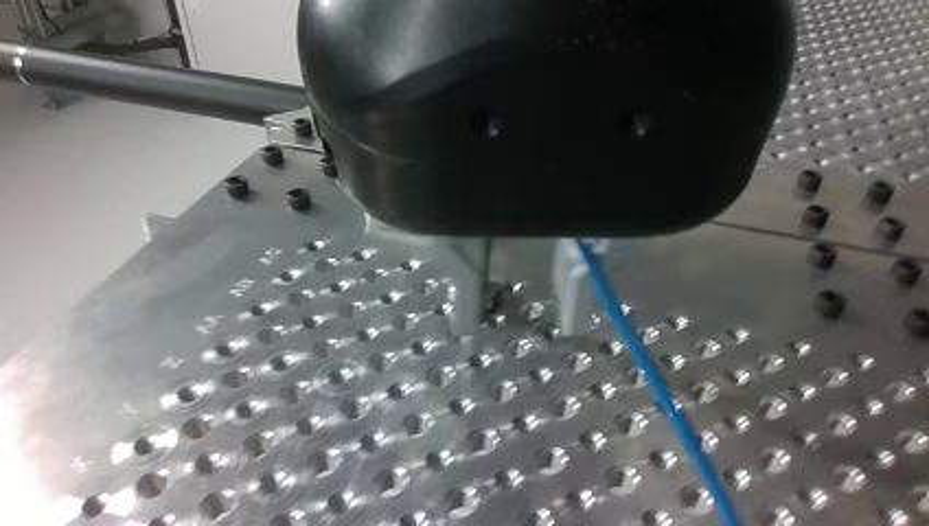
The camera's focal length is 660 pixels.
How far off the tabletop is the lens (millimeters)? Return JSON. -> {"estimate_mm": 158}
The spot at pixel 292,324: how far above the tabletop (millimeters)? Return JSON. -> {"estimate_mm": 0}
